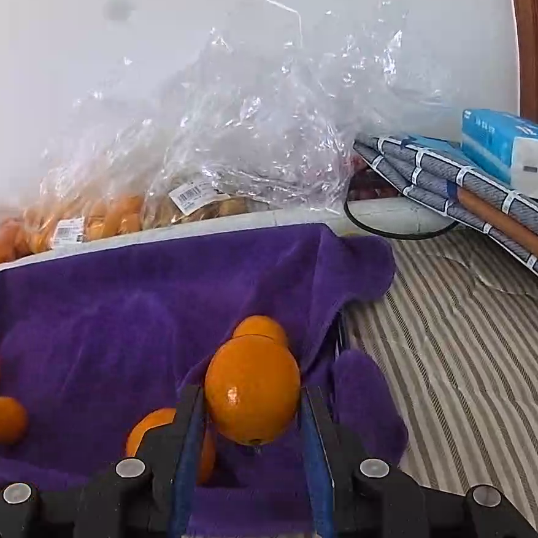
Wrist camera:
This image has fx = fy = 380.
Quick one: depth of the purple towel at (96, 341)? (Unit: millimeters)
269 millimeters, roughly.

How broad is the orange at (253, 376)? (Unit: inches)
It's about 1.1 inches across.

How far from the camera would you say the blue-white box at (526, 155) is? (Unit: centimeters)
About 24.5 centimeters.

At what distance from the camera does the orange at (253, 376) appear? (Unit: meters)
Maybe 0.109 meters.

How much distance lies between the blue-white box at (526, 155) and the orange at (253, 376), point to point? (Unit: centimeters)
Roughly 30.9 centimeters in a straight line.

